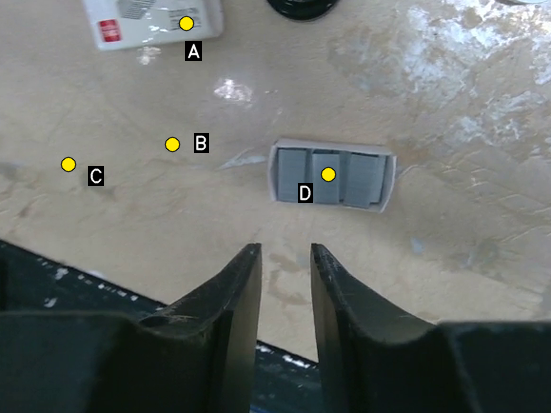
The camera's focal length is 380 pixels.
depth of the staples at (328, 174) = 18 cm
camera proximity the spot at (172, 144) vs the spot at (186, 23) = The spot at (186, 23)
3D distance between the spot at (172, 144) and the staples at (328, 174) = 8 cm
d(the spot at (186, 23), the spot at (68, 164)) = 12 cm
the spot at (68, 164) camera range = 22 cm
